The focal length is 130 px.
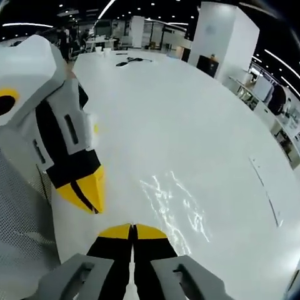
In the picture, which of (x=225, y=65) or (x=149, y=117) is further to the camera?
(x=225, y=65)

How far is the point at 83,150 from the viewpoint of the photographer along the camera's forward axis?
105mm

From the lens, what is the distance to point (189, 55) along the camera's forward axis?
7.779 ft

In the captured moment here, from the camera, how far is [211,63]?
1.83 metres

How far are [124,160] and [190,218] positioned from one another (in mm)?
177

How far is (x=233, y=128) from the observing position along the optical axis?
1.557 ft

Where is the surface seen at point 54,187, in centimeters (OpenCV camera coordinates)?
(-18.0, 7.0, 19.4)

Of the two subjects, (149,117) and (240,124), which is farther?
(240,124)

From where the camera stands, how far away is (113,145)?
0.942 feet

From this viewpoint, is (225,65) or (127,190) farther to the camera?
(225,65)

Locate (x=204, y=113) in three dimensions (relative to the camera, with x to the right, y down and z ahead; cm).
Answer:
(21.9, -14.3, 47.8)

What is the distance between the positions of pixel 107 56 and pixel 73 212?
1.21 m

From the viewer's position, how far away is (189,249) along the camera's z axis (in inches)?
6.99

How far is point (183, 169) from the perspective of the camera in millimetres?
286

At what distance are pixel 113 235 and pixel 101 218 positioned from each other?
0.13 metres

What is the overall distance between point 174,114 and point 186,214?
30.7 centimetres

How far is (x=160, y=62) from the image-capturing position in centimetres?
97.9
